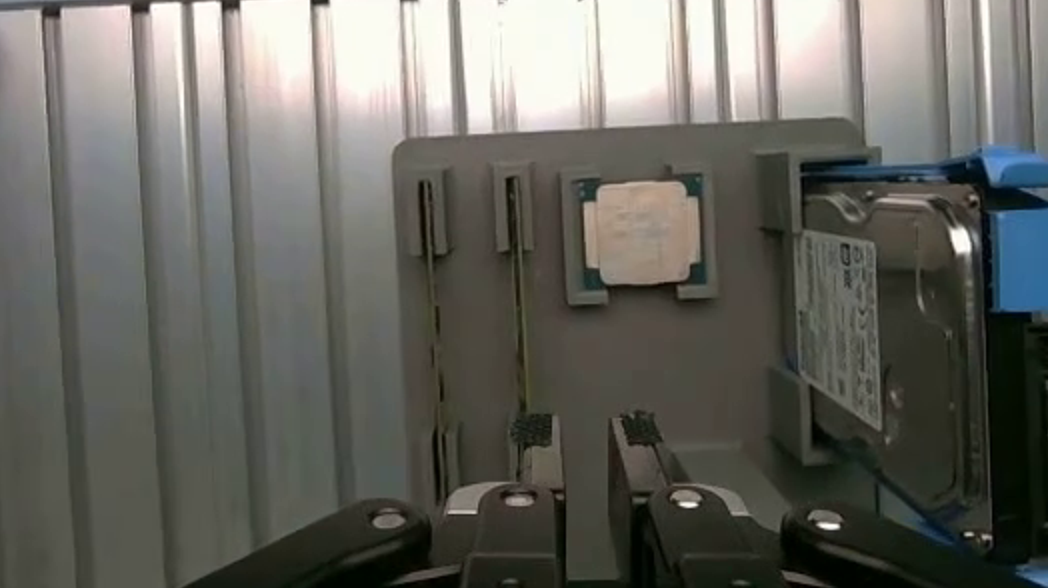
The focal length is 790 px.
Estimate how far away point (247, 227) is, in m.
0.349
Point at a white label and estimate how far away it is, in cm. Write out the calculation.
Location: (837, 269)
Edges: (834, 235), (840, 405)
Size in pixels = √((840 − 834)² + (405 − 235)²) = 170 px
Physical size ≈ 6.2 cm
Depth = focal length × physical size / size in pixels = 790 × 6.2 / 170 = 28.8 cm
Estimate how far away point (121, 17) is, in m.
0.347
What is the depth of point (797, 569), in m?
0.098
